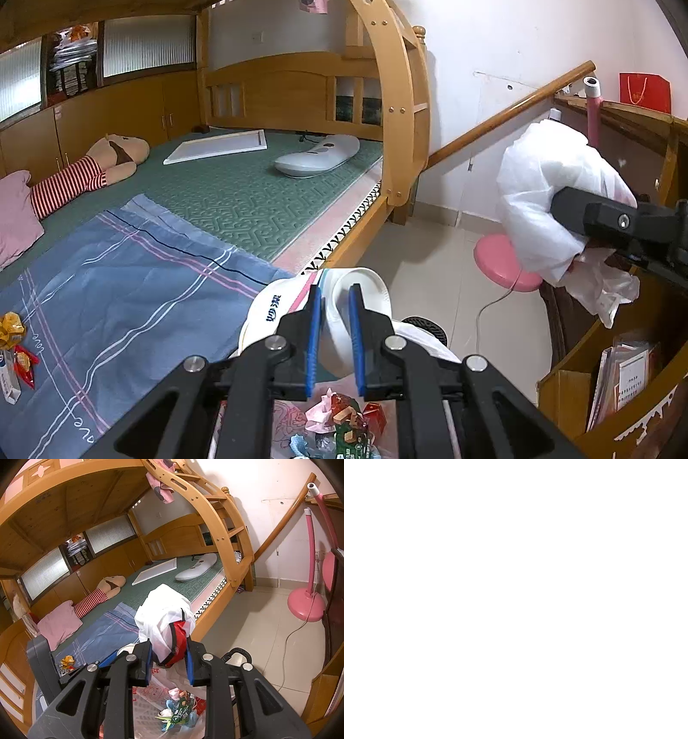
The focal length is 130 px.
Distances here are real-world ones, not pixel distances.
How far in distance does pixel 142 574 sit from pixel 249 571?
3.869ft

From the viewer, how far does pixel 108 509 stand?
4.055ft

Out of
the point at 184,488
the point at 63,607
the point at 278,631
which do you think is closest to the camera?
the point at 184,488

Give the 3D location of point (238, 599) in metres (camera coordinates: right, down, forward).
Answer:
(0.596, 0.008, 1.065)

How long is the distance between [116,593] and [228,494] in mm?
1378

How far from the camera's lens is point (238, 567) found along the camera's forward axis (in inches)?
25.39

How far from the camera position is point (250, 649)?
2.102 feet

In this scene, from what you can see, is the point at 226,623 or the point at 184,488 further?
the point at 226,623

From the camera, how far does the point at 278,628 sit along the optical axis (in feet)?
2.099

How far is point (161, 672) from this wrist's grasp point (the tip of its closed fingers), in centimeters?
31.2

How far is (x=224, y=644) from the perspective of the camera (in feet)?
2.479

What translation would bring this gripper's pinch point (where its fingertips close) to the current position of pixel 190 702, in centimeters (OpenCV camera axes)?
(5.8, 27.3, 17.2)

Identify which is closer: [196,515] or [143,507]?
[196,515]

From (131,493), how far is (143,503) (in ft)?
1.310

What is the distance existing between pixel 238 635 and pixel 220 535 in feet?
2.030

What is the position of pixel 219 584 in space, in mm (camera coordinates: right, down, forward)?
(276, -81, 714)

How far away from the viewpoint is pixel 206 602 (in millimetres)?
630

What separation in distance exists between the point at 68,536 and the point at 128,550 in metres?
0.929

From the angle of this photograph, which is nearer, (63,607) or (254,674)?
(254,674)

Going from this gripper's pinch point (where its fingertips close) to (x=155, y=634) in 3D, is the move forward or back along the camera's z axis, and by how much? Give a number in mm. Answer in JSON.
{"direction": "back", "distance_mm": 22}

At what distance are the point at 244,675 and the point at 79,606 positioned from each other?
1.503m

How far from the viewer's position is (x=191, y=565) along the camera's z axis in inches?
44.98

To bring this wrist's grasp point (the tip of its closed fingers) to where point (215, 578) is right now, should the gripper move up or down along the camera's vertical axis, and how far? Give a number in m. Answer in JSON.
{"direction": "up", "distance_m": 0.157}

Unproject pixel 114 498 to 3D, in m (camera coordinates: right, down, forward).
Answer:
(-0.599, -1.059, 1.006)

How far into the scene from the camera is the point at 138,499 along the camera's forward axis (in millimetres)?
1362

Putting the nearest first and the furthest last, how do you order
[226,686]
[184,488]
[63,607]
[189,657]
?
[226,686], [189,657], [184,488], [63,607]

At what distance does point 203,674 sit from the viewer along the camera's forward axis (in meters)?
0.069
